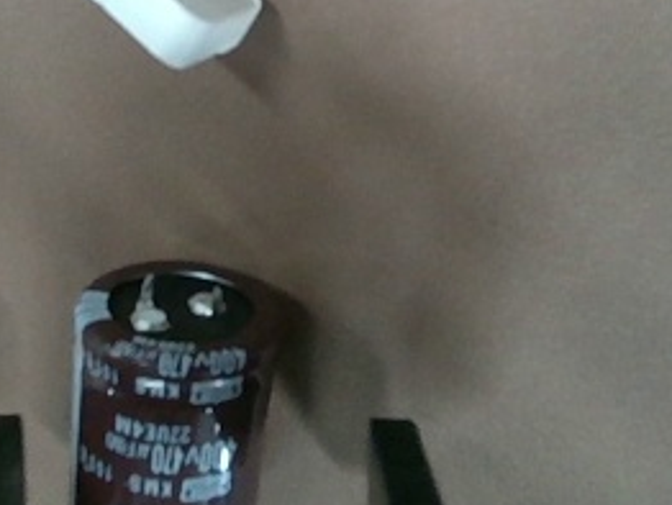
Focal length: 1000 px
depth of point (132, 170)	15.5cm
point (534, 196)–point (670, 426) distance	4.3cm
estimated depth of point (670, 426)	16.1cm
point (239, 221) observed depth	15.7cm
